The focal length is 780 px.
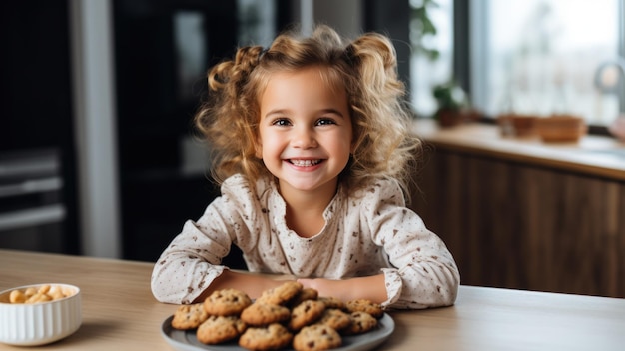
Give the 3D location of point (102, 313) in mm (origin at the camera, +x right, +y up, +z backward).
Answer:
(-305, -200, -1137)

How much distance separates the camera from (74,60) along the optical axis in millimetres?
3043

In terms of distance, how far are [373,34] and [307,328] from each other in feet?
2.42

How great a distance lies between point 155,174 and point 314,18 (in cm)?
123

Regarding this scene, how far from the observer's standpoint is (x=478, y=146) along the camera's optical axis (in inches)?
129

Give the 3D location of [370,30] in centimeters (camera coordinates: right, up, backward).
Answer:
(31, 76, -412)

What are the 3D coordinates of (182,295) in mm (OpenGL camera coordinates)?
(-200, -184, -1203)

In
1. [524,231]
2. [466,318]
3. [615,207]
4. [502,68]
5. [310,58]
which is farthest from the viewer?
[502,68]

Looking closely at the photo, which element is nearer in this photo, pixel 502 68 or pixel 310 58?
pixel 310 58

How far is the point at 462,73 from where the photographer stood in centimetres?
462

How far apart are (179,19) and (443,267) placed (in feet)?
8.35

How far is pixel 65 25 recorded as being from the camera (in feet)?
9.87

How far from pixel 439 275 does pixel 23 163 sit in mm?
2185

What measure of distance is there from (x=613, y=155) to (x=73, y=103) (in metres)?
2.05

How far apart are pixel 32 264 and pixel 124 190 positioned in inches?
74.2

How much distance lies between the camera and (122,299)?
121 cm

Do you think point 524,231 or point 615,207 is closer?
point 615,207

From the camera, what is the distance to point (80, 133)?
310 centimetres

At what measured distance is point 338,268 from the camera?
1507mm

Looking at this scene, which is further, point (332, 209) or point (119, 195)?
point (119, 195)

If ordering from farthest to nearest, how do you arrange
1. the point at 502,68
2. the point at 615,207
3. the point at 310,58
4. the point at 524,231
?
the point at 502,68 > the point at 524,231 > the point at 615,207 > the point at 310,58

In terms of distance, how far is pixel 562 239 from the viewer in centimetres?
285

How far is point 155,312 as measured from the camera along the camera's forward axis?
115 centimetres
